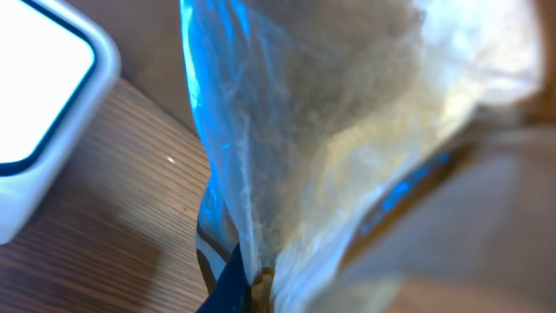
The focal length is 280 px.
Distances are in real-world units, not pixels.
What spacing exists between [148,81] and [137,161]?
0.277 ft

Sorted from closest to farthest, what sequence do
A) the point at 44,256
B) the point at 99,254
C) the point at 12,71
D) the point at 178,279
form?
the point at 12,71 → the point at 44,256 → the point at 99,254 → the point at 178,279

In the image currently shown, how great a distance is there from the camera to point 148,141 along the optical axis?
0.26 meters

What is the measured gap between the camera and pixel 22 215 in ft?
0.51

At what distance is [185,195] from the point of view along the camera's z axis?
26.3 cm

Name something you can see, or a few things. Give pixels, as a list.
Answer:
- clear bag (330, 130)

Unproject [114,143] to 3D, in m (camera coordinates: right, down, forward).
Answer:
(-0.134, -0.010, 0.234)

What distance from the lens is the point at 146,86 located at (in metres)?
0.27

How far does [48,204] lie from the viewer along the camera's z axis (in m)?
0.19

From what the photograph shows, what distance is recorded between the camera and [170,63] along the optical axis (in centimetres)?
26.9

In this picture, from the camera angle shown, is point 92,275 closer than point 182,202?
Yes

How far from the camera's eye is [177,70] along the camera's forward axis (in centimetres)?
27.6

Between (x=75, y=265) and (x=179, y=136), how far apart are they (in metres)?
0.14

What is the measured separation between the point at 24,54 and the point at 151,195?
133mm

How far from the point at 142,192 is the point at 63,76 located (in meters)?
0.11

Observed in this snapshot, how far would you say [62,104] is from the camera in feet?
0.49

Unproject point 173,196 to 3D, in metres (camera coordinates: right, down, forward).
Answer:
(-0.092, 0.037, 0.255)

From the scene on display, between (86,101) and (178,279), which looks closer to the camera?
(86,101)
